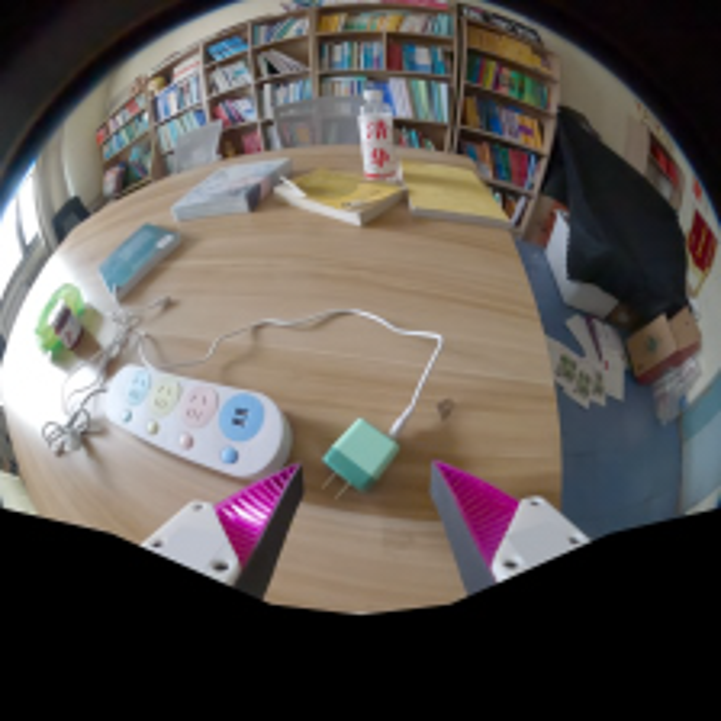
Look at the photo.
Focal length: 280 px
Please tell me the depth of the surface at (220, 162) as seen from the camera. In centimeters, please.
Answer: The depth is 70.6 centimeters.
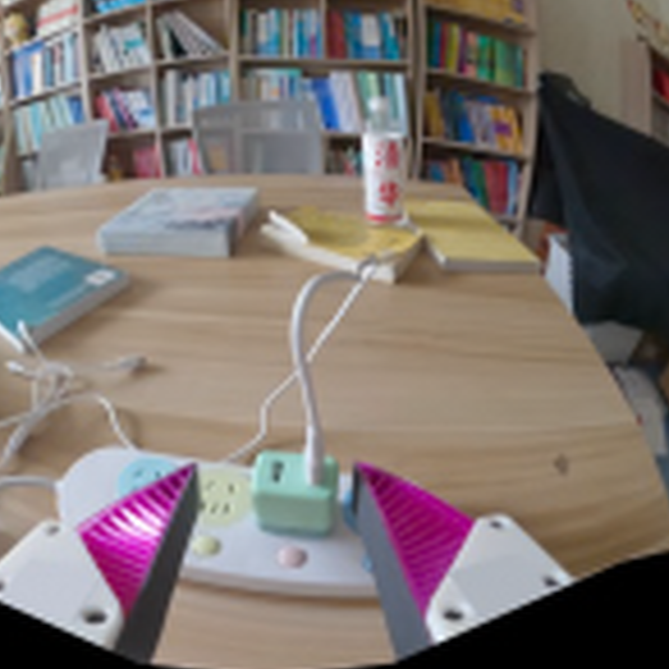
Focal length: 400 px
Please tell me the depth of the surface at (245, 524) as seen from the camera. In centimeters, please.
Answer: The depth is 19.8 centimeters.
